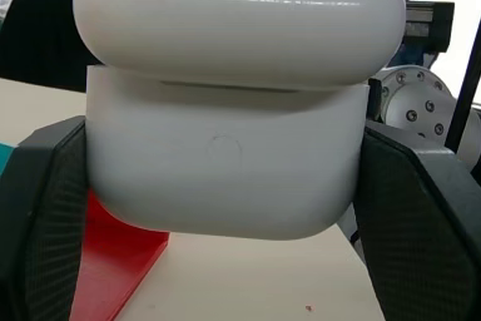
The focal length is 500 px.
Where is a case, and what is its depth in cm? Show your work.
Pixel: (236, 127)
Opposite edges: (87, 83), (366, 98)
Apparent span = sqrt((366 - 87)**2 + (98 - 83)**2) = 279 px
True span ~ 4.9 cm
Depth = focal length * true span / apparent span = 500 * 4.9 / 279 = 8.8 cm
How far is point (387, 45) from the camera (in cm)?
7.5
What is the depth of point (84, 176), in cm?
9.0
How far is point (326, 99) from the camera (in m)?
0.084
